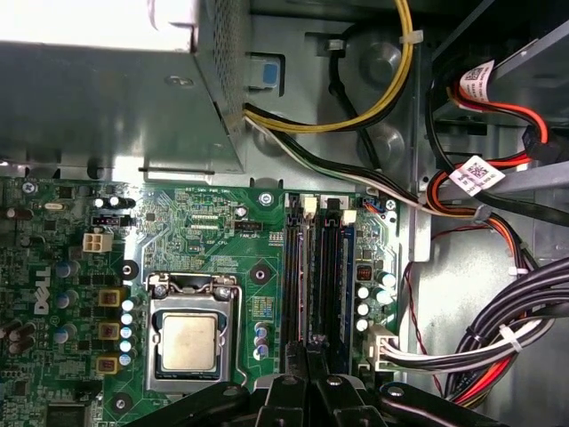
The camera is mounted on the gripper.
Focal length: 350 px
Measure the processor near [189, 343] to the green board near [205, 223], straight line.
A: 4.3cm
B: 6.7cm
B
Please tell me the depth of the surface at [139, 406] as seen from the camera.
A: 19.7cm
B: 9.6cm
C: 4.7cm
A
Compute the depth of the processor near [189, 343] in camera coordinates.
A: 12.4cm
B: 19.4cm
B
